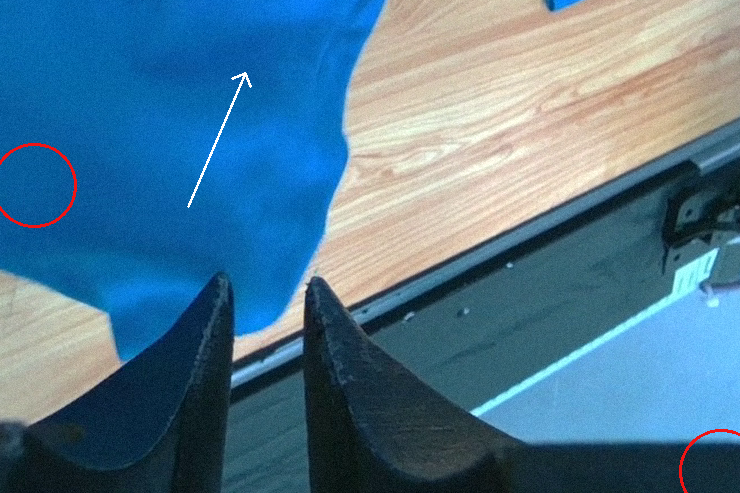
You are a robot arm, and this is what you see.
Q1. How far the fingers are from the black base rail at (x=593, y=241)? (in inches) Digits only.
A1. 14.7

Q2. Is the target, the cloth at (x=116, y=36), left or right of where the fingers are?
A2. left

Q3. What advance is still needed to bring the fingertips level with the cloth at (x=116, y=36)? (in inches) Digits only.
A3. 4.1

